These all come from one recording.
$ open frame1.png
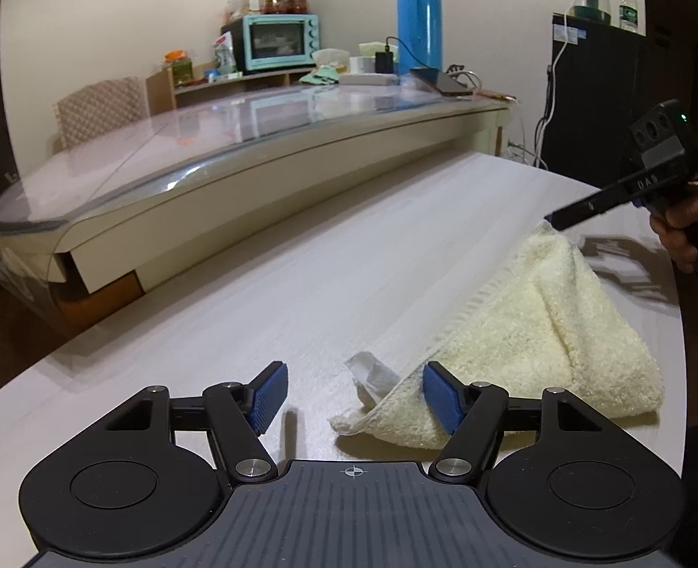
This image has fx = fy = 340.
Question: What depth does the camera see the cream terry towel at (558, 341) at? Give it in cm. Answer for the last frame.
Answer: 16.1 cm

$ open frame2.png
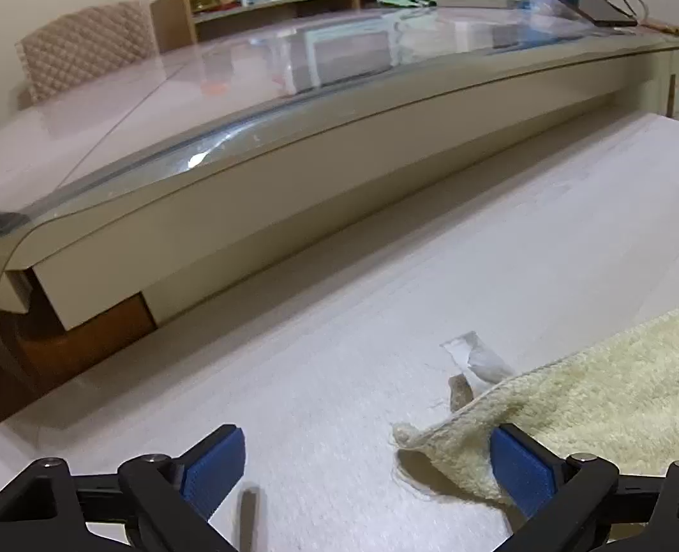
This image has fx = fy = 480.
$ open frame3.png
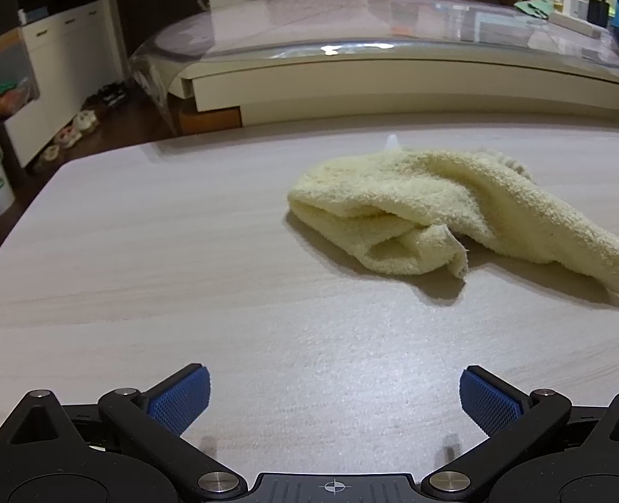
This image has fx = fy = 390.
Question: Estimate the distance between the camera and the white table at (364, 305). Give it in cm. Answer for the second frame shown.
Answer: 24.1 cm

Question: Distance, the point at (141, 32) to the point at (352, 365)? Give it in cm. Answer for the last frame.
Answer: 340.6 cm

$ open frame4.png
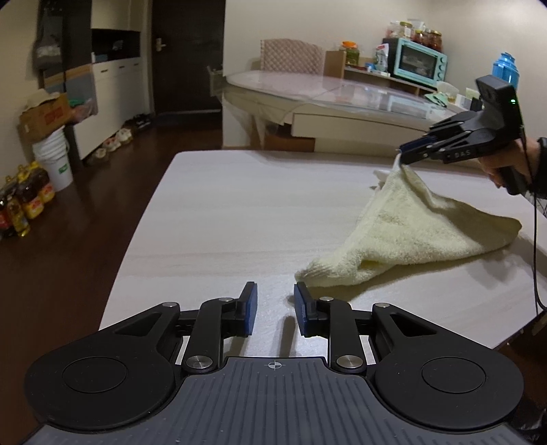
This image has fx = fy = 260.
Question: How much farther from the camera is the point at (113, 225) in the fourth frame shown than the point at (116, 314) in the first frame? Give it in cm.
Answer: 100.1 cm

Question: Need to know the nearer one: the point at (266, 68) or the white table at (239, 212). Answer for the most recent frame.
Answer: The white table at (239, 212)

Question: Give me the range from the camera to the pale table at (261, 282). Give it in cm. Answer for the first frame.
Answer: 26.2 cm

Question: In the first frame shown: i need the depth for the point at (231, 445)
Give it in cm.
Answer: 6.9 cm

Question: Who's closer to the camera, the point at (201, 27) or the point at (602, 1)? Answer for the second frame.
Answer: The point at (602, 1)

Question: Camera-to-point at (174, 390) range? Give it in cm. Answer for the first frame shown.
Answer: 17.6 cm

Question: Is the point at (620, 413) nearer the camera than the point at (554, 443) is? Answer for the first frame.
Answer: No

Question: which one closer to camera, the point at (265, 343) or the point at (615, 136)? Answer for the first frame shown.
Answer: The point at (265, 343)

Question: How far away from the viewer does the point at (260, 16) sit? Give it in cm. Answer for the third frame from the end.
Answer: 145.8 cm

